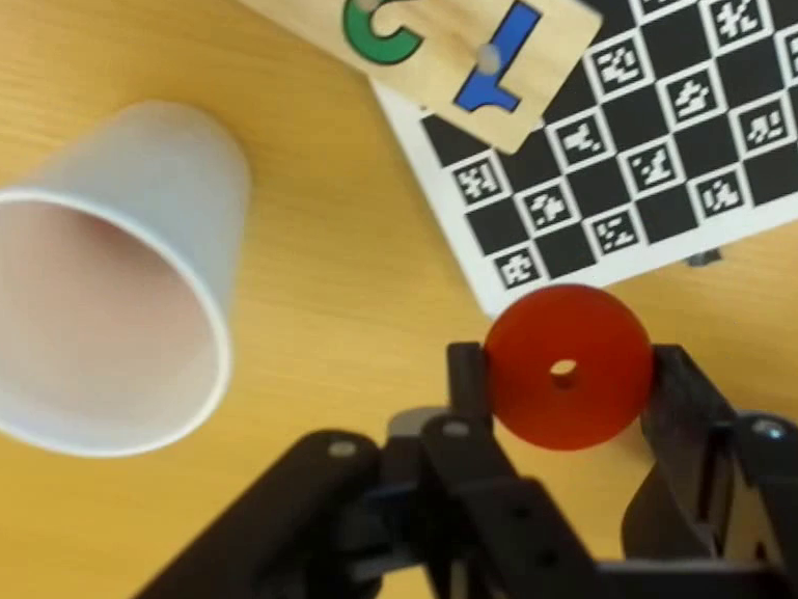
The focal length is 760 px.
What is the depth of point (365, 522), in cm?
11.5
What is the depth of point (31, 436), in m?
0.22
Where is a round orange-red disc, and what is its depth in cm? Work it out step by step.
Position in the image: (567, 339)
Edges: (561, 285), (578, 448)
Apparent span = sqrt((578 - 561)^2 + (448 - 285)^2) = 164 px
Physical span: about 3.4 cm
Depth = focal length * physical span / apparent span = 760 * 3.4 / 164 = 15.8 cm
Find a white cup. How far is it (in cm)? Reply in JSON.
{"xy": [64, 272], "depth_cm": 25.7}
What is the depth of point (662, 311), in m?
0.33
